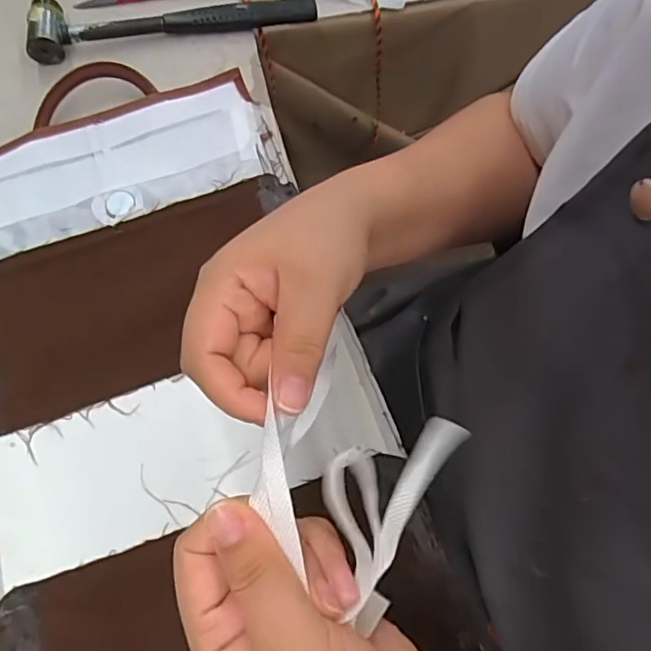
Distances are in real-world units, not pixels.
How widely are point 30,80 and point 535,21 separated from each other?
488mm

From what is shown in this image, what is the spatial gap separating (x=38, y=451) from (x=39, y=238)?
150mm

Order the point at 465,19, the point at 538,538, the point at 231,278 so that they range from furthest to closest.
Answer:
the point at 465,19, the point at 538,538, the point at 231,278

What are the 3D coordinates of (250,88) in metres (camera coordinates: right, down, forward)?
(-0.062, -0.197, 0.439)

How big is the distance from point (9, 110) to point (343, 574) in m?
0.44

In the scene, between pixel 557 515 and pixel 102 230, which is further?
pixel 102 230

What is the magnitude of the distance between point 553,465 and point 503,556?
2.48 inches

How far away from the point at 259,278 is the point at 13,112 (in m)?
0.34

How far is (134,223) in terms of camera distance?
384 mm

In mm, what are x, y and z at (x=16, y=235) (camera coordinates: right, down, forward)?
(-223, -65, 379)

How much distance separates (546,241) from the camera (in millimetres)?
246

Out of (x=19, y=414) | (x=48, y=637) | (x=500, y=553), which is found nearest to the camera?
(x=500, y=553)

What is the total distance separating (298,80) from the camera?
21.41 inches

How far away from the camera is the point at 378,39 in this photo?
520 millimetres

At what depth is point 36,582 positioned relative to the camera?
31.3 cm

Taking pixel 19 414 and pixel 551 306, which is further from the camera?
pixel 19 414

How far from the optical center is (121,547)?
0.32 meters

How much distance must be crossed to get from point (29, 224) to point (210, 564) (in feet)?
0.97

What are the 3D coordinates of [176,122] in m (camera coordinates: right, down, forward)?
(-0.114, -0.156, 0.405)

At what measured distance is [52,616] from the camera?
1.010ft

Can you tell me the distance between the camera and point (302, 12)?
0.45 m

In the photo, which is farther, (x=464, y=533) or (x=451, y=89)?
(x=451, y=89)

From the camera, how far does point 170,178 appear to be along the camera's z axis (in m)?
0.40
